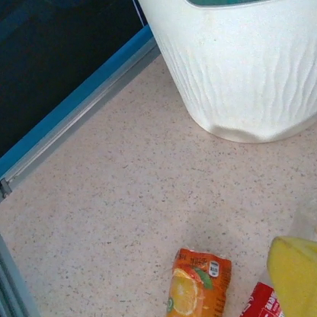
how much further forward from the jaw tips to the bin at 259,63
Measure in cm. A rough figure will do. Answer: The bin at 259,63 is 20 cm ahead.
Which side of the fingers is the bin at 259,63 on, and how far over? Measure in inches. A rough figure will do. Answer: 5 in right, roughly.
